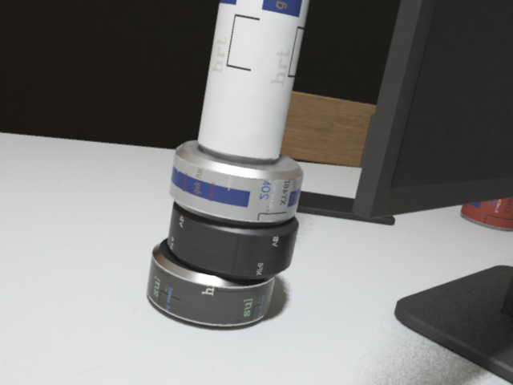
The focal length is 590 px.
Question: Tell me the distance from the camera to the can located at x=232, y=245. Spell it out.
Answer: thirty-five centimetres

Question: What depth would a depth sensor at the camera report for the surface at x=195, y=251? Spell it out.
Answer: thirty-six centimetres

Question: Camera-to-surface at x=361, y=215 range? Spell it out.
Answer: twenty-one centimetres

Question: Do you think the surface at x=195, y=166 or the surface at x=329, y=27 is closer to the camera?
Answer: the surface at x=195, y=166

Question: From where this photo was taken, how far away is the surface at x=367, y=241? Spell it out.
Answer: sixty centimetres

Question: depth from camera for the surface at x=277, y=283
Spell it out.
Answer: forty-six centimetres

